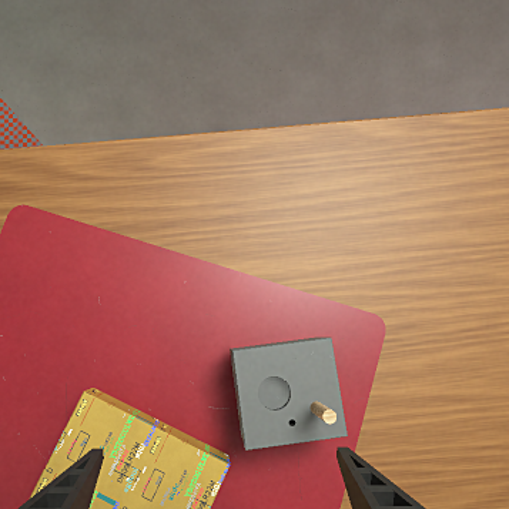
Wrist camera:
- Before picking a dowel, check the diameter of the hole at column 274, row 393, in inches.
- 0.9in
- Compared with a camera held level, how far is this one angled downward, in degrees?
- 79 deg
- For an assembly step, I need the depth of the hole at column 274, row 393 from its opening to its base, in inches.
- 0.2in
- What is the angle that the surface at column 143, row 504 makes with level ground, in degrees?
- 0 deg
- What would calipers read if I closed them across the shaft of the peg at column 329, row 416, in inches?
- 0.3in
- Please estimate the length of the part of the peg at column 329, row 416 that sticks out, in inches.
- 1.4in
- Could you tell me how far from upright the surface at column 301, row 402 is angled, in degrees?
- 90 deg
